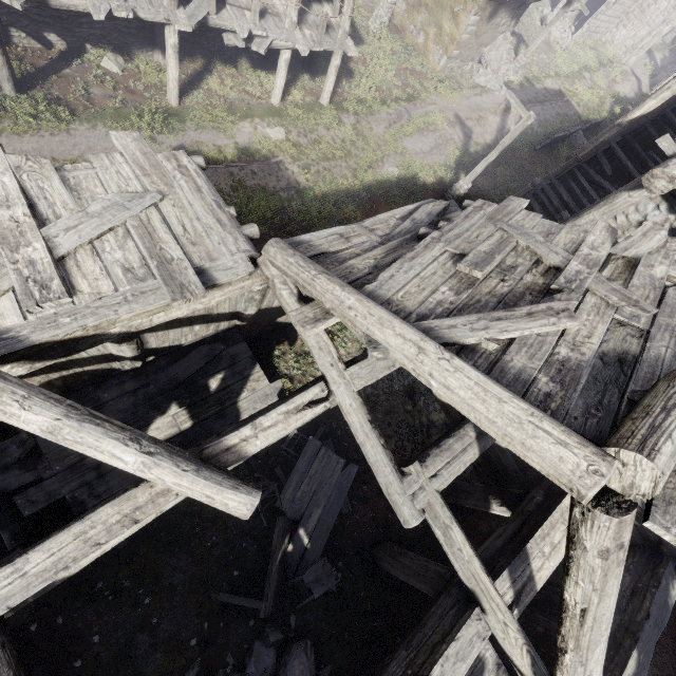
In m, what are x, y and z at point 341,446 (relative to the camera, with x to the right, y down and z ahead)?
(0.11, 3.11, 9.70)

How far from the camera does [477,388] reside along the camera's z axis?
3.30 meters

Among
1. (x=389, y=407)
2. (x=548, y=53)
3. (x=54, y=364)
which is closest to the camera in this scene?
(x=54, y=364)

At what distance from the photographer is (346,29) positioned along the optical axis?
44.3ft

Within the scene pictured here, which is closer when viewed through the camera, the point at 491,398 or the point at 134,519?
the point at 491,398

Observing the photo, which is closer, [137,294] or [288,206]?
[137,294]

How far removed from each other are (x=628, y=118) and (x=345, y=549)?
51.0 feet

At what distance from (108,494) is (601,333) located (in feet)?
27.0

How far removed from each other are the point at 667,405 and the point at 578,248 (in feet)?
10.1

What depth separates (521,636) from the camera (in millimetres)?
5043

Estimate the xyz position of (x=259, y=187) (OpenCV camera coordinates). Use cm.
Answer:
(-286, -546, 1227)

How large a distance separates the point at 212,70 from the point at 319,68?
573 centimetres

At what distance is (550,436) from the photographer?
289 cm

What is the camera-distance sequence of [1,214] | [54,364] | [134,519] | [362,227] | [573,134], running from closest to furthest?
[134,519] < [1,214] < [54,364] < [362,227] < [573,134]

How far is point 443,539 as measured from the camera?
5.27 m

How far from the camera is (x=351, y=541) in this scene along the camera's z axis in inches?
336

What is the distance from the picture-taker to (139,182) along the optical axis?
5.54 m

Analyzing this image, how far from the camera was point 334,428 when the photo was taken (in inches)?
389

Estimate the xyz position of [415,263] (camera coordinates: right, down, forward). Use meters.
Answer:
(1.17, -1.12, 5.11)

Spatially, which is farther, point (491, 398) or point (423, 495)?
point (423, 495)

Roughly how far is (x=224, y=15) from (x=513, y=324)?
46.8 feet

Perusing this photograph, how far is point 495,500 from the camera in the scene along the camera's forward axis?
7426 mm

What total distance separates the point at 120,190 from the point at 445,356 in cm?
547
